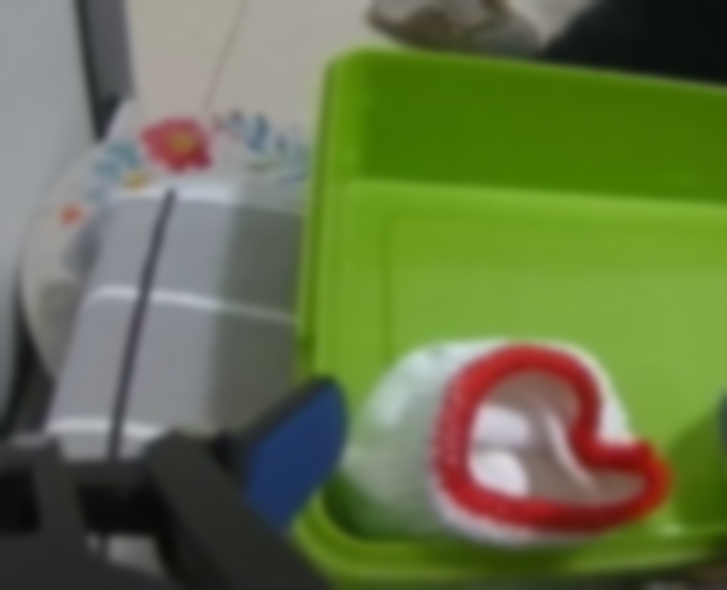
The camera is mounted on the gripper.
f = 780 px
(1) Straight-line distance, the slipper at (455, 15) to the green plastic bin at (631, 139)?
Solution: About 684 millimeters.
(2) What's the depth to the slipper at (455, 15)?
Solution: About 939 millimeters.
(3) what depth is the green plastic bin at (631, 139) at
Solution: About 318 millimeters.
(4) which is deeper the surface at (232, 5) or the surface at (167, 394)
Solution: The surface at (232, 5).
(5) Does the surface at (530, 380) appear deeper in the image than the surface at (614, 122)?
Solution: No.
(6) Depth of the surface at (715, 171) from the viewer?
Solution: About 328 millimeters.
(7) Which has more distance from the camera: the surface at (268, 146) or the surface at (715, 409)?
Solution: The surface at (268, 146).
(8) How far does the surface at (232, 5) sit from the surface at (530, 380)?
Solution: About 956 millimeters.
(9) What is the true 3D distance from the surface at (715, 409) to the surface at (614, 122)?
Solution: About 129 millimeters.
